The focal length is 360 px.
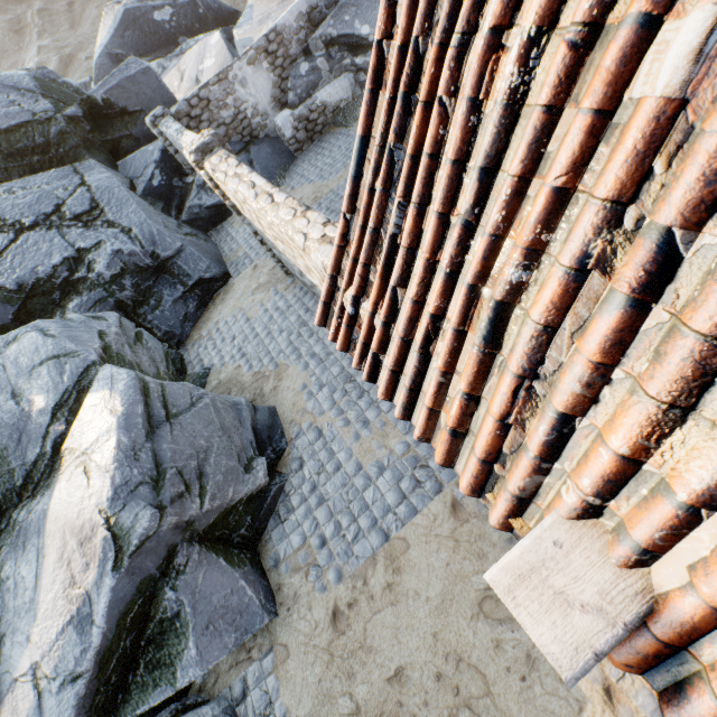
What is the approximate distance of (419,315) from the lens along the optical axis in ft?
6.33

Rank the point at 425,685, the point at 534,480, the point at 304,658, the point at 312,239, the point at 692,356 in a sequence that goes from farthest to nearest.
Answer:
1. the point at 304,658
2. the point at 425,685
3. the point at 312,239
4. the point at 534,480
5. the point at 692,356

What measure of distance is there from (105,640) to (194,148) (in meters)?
7.21

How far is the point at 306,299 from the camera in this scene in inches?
318

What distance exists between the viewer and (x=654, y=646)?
1.14 m

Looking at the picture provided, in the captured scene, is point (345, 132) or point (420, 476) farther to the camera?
point (345, 132)

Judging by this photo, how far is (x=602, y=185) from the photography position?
113 cm

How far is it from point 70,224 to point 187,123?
490 centimetres

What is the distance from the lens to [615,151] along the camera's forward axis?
110 cm

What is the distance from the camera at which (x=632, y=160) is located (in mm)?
1063

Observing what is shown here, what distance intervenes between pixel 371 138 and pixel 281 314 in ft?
20.8

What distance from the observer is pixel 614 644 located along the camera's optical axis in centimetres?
114

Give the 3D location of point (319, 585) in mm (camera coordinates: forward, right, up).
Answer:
(4730, -510, -2993)

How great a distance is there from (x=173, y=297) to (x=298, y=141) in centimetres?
713

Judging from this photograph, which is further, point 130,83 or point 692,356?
point 130,83

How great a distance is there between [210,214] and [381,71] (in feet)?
38.7

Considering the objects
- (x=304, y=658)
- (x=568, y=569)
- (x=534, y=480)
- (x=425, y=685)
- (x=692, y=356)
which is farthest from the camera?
(x=304, y=658)

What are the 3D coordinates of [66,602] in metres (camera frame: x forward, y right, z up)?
(3.93, -3.20, -2.67)

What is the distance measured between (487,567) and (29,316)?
33.8 feet

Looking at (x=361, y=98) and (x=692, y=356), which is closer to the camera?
(x=692, y=356)

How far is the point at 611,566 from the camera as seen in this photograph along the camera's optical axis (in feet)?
4.08

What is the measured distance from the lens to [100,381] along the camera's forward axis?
5266 mm

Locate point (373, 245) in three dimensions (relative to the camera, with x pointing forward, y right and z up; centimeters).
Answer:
(218, 9, 69)
